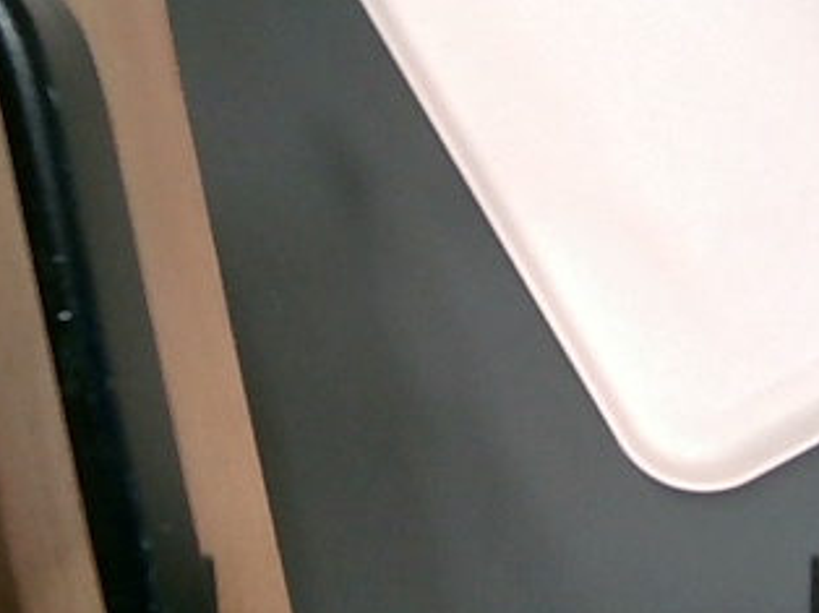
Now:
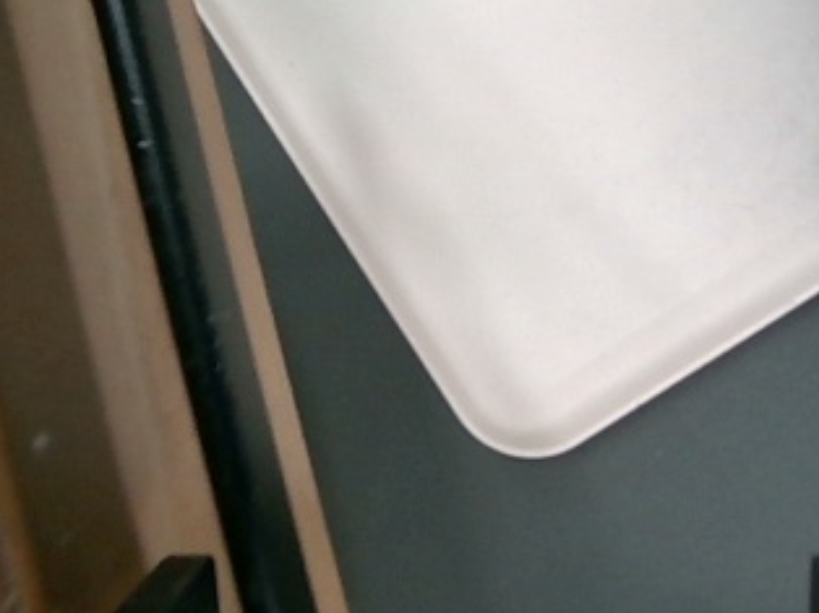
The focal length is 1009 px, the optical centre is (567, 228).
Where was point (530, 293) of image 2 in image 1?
[704, 312]
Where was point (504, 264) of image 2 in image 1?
[677, 279]
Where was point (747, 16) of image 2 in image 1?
out of view
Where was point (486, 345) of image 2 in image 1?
[651, 366]
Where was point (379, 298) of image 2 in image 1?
[534, 309]
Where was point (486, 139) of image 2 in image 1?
[665, 140]
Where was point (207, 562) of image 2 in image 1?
on the gripper
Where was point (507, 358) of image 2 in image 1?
[673, 381]
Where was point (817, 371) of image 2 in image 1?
out of view
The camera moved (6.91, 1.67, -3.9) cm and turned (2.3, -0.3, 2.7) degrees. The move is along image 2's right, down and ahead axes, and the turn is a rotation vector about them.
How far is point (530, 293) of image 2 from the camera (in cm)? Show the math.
Match in image 1: (704, 312)
Lens distortion: small
With the camera's turn undone = (704, 312) rotated by (-2.3, 0.3, -2.7) degrees = (715, 346)
Disparity in x = 715 − 530 = 185 px
Pixels from centre = 715 − 567 = 148 px
Depth = (focal length × move right − pixels from centre × move ahead) ÷ disparity = (1009 × 6.91 − 148 × (-3.9)) ÷ 185 = (6972.19 − (-577.2)) ÷ 185 = 7549.39 ÷ 185 = 40.8 cm
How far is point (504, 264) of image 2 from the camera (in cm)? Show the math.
Match in image 1: (677, 279)
Lens distortion: small
With the camera's turn undone = (677, 279) rotated by (-2.3, 0.3, -2.7) degrees = (686, 314)
Disparity in x = 686 − 504 = 182 px
Pixels from centre = 686 − 567 = 119 px
Depth = (focal length × move right − pixels from centre × move ahead) ÷ disparity = (1009 × 6.91 − 119 × (-3.9)) ÷ 182 = (6972.19 − (-464.1)) ÷ 182 = 7436.29 ÷ 182 = 40.9 cm
